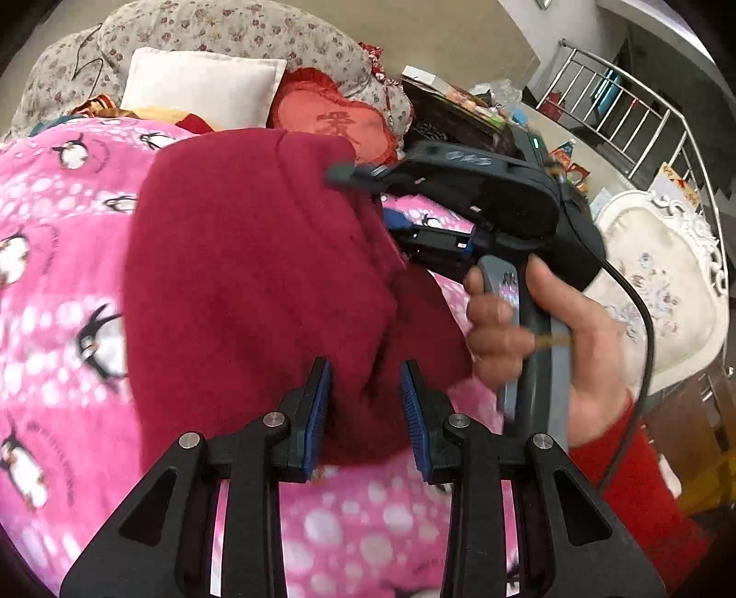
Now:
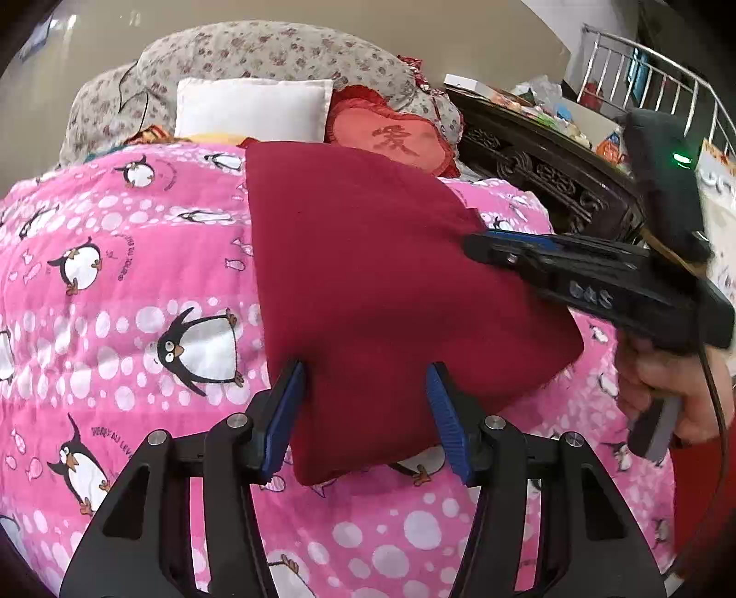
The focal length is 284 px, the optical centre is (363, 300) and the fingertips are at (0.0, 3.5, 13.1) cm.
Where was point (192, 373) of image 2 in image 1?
[105, 369]
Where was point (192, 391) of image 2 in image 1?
[107, 387]
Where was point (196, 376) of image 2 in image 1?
[109, 372]
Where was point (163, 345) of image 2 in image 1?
[80, 341]
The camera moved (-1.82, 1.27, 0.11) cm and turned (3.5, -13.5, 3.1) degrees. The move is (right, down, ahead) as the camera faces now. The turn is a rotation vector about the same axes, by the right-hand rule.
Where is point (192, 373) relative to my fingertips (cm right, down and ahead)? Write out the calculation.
Match in image 1: (105, 369)
Lens distortion: too large to triangulate
Depth ~ 13.2 cm
Right of the camera ~ -9.4 cm
Down from the camera ~ 4.1 cm
From the fingertips = (right, down, depth) - fingertips = (-9.4, 4.1, 13.2) - (0.0, 3.5, 13.1) = (-9.4, 0.6, 0.1) cm
Between the fingers? no
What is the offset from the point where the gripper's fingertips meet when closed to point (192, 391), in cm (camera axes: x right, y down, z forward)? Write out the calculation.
Match in image 1: (107, 387)
Lens distortion: too large to triangulate
Depth ~ 12.7 cm
Right of the camera ~ -9.2 cm
Down from the camera ~ 4.9 cm
From the fingertips = (right, down, depth) - fingertips = (-9.2, 4.9, 12.7) - (0.0, 3.5, 13.1) = (-9.2, 1.4, -0.4) cm
Between the fingers? no
